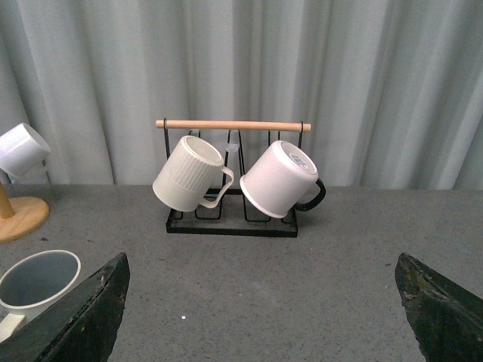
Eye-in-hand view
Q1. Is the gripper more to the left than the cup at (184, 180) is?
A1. No

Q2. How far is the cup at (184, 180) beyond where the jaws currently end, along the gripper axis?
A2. About 13.7 in

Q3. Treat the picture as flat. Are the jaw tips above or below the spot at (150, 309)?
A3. Above

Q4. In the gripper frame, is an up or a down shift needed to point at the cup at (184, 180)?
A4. Down

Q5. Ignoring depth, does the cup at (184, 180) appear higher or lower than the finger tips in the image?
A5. Higher

